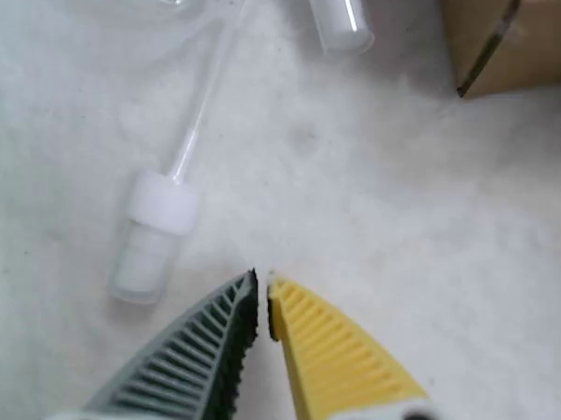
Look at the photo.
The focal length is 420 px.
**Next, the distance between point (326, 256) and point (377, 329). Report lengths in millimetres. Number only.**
29

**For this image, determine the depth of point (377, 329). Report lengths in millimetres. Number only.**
138

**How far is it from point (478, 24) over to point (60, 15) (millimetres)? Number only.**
159

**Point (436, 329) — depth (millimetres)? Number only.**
136

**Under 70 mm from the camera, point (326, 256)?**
nope

